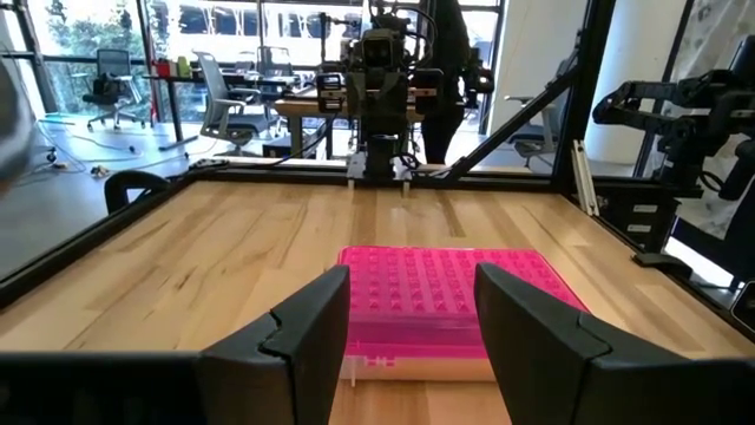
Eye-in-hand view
Q1. If the hand keeps moving straight where it points, how far until the fingertips are level with the pink studded lid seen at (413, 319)?
[a] 0.143 metres
[b] 0.072 metres
[c] 0.037 metres
[d] 0.019 metres
A1. a

Q2. From the wrist camera's point of view, how high or low is the pink studded lid relative to the gripper's aim?
[a] 0.112 metres up
[b] 0.112 metres down
A2. b

